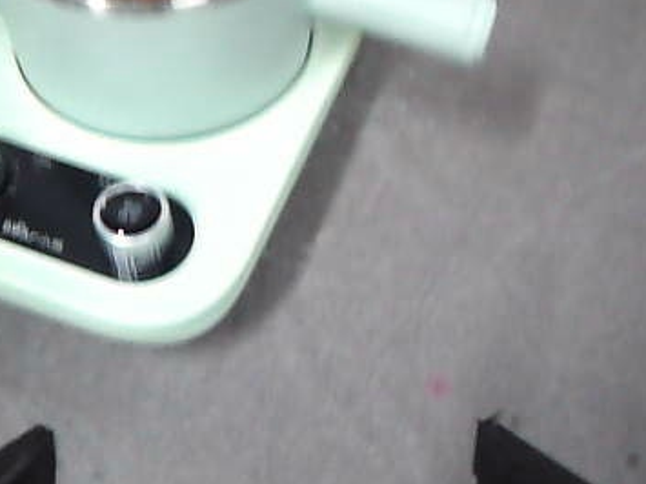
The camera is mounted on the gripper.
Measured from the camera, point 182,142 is 0.39 m away.
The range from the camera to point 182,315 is 0.34 m.
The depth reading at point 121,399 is 0.38 m.
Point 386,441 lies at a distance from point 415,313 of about 0.07 m.
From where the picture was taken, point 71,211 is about 0.36 m away.
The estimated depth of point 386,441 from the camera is 0.38 m.
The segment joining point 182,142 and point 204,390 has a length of 0.12 m.
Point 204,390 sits 0.38 m from the camera.
